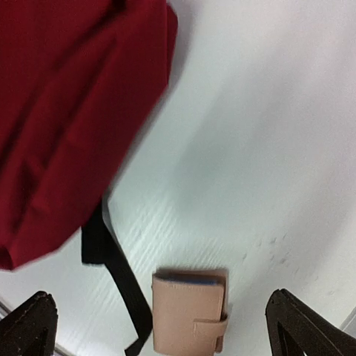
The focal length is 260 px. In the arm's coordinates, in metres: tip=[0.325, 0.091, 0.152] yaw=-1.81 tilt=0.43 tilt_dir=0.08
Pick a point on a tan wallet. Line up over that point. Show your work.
Tan wallet: pixel (189, 320)
Spot straight below the gripper: (189, 222)
Offset right in the picture ≈ 0.004 m
Offset up in the picture ≈ -0.100 m
Picture right, in the arm's axes = (cos(yaw), sin(yaw)) = (cos(-1.81), sin(-1.81)) = (-0.237, -0.972)
Picture up, in the arm's axes = (-sin(yaw), cos(yaw)) = (0.972, -0.237)
Move = offset right · picture right + offset up · picture up = 0.004 · (-0.237, -0.972) + (-0.100) · (0.972, -0.237) = (-0.098, 0.020) m
Goal = tip + move = (0.325, 0.091) + (-0.098, 0.020) = (0.227, 0.111) m
Distance to move = √((-0.098)² + 0.020²) = 0.100 m
Already lined up (within 0.02 m)? 0.100 ≥ 0.02, so no
